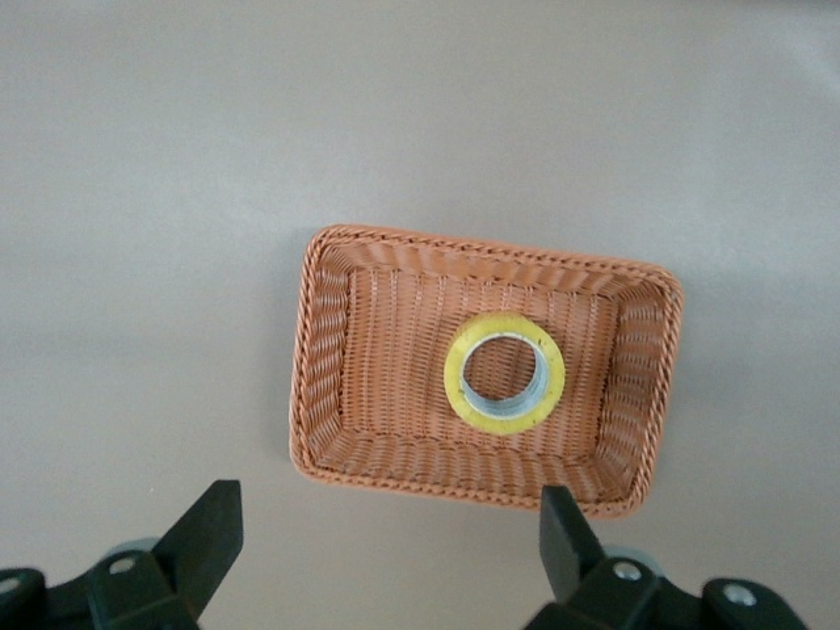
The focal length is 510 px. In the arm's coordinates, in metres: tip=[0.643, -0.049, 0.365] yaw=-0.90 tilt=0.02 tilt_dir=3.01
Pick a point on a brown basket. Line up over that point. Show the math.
Brown basket: at (386, 294)
Going straight down, the gripper lands at: (420, 344)
Error right in the image ≈ -0.034 m
Error up in the image ≈ 0.051 m
Image right, in the arm's axes = (cos(yaw), sin(yaw)) = (cos(-0.90), sin(-0.90)) = (0.622, -0.783)
Image up, in the arm's axes = (-sin(yaw), cos(yaw)) = (0.783, 0.622)
Move = error right · image right + error up · image up = -0.034 · (0.622, -0.783) + 0.051 · (0.783, 0.622) = (0.019, 0.058) m
Target = tip + move = (0.643, -0.049) + (0.019, 0.058) = (0.662, 0.009) m
Length of the move = √(0.019² + 0.058²) = 0.061 m
Lined up to begin with (within 0.02 m)? 0.061 ≥ 0.02, so no
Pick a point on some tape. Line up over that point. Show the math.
Tape: at (505, 416)
Going straight down, the gripper lands at: (420, 344)
Error right in the image ≈ 0.081 m
Error up in the image ≈ -0.065 m
Image right, in the arm's axes = (cos(yaw), sin(yaw)) = (cos(-0.90), sin(-0.90)) = (0.622, -0.783)
Image up, in the arm's axes = (-sin(yaw), cos(yaw)) = (0.783, 0.622)
Move = error right · image right + error up · image up = 0.081 · (0.622, -0.783) + (-0.065) · (0.783, 0.622) = (-0.001, -0.104) m
Target = tip + move = (0.643, -0.049) + (-0.001, -0.104) = (0.642, -0.153) m
Length of the move = √((-0.001)² + (-0.104)²) = 0.104 m
Lined up to begin with (within 0.02 m)? 0.104 ≥ 0.02, so no
